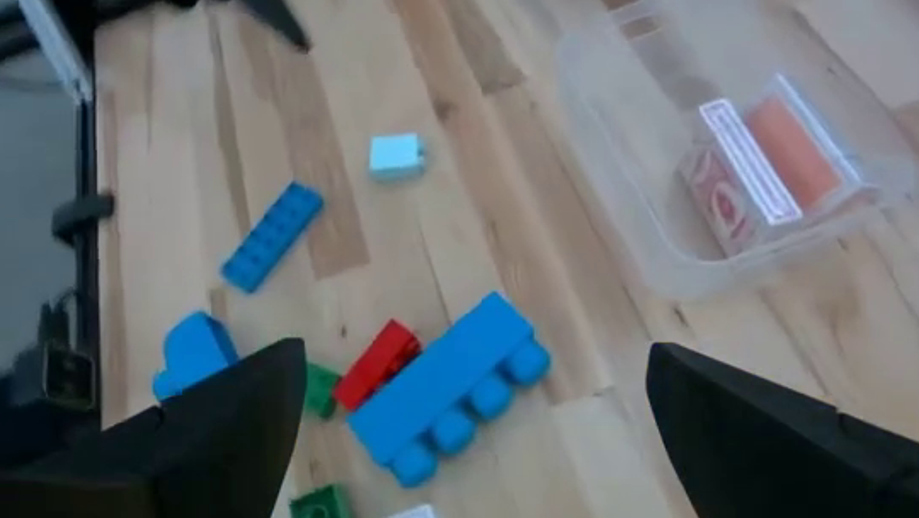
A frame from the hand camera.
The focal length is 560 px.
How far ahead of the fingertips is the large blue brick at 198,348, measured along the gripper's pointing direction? Close to 248 millimeters.
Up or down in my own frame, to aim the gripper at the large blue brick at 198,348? It's down.
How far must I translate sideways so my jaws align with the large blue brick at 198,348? 172 millimeters to the left, approximately.
